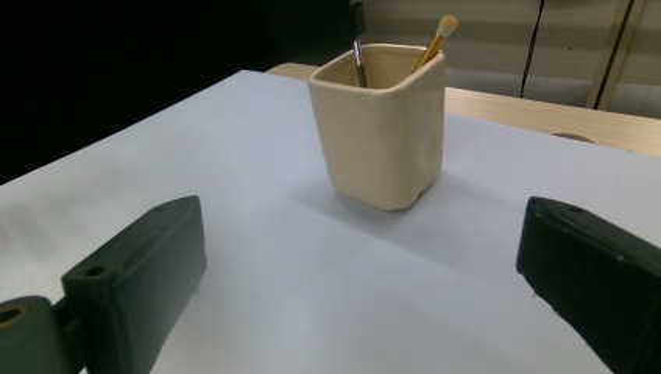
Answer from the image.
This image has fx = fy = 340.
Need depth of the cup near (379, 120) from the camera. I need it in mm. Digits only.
221

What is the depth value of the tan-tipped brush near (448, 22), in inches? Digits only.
9.1

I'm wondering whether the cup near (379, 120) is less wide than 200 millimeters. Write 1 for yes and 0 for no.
1

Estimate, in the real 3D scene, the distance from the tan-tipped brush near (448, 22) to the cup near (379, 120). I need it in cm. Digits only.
8.6

